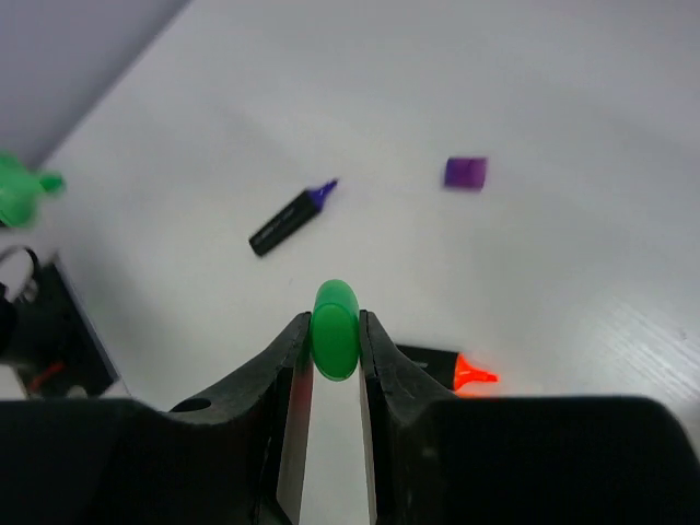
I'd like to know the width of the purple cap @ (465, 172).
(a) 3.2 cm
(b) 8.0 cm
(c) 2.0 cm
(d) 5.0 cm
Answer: (a)
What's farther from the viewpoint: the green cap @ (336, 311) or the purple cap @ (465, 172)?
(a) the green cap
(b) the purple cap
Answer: (b)
